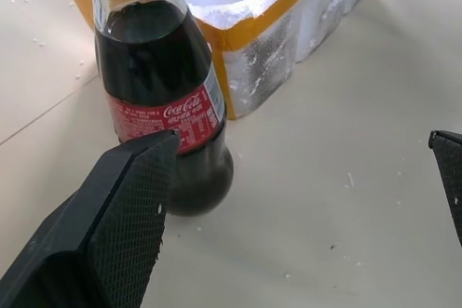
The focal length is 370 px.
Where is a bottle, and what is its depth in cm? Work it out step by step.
Position in the image: (153, 51)
Endpoints: (97, 63), (201, 34)
Span in the image = √((201 − 97)² + (63 − 34)²) = 108 px
Physical span ≈ 4.1 cm
Depth = focal length × physical span ÷ span in the image = 370 × 4.1 ÷ 108 = 14.0 cm
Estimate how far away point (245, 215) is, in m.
0.225
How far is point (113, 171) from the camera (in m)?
0.071
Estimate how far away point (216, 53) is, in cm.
19.8
